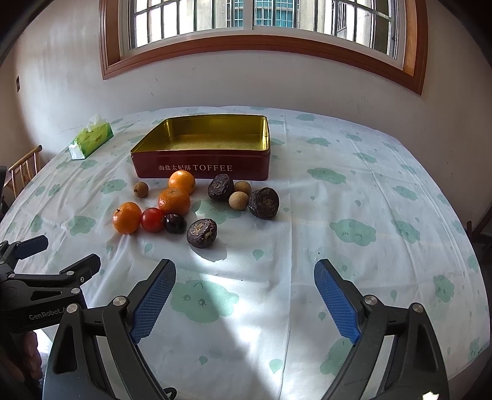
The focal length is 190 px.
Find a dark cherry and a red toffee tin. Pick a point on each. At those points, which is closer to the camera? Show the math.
Dark cherry: pixel (174, 223), depth: about 20.9 cm
Red toffee tin: pixel (201, 167), depth: about 28.3 cm
Depths: 20.9 < 28.3
Closer to the camera: dark cherry
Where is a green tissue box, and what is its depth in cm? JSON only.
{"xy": [90, 140], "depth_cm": 38.2}
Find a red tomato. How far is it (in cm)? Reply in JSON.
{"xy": [152, 218], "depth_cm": 20.7}
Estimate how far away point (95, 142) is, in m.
0.40
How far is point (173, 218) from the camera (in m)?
0.21
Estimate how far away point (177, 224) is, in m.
0.21
